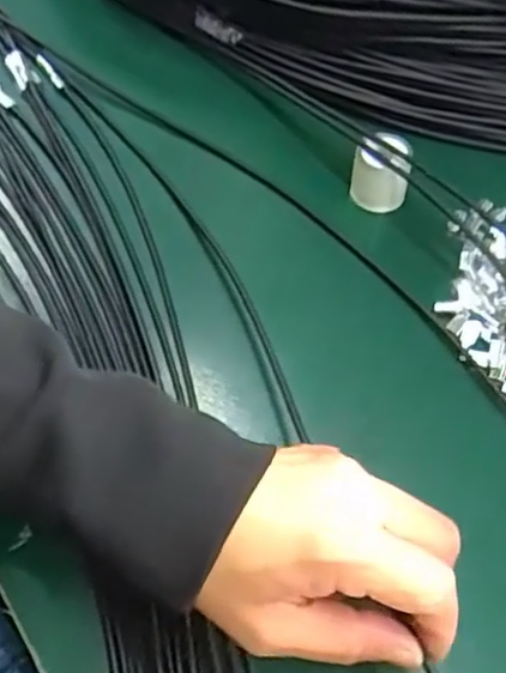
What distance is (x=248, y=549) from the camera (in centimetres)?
26.2

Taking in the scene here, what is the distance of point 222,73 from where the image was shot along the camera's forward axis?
1.765 ft

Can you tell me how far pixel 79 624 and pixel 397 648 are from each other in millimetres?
206

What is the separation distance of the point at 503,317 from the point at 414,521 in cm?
18.1

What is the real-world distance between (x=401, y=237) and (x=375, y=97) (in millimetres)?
103

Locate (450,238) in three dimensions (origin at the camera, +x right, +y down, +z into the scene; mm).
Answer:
(118, -58, 454)

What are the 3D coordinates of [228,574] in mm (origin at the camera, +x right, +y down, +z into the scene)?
(-8, 82, 265)

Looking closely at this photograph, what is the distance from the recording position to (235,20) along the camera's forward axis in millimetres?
523

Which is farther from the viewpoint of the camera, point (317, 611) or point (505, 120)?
point (505, 120)

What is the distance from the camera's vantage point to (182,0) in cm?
53.0

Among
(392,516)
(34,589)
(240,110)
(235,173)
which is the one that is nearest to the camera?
(392,516)

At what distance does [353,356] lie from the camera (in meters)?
0.439

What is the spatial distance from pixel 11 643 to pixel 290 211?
0.286 meters

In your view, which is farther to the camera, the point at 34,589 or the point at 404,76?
the point at 404,76

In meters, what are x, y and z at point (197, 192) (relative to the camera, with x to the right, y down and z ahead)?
(-0.035, -0.090, 0.479)

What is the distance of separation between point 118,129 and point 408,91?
0.628 ft

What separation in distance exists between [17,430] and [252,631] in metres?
0.110

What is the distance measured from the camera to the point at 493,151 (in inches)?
19.69

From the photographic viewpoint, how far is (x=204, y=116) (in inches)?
21.04

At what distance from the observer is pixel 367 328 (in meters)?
0.438

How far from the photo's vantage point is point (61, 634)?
414 mm

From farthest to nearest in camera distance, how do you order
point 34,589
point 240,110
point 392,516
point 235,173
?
point 240,110 > point 235,173 > point 34,589 > point 392,516

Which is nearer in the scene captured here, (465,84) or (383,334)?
(383,334)
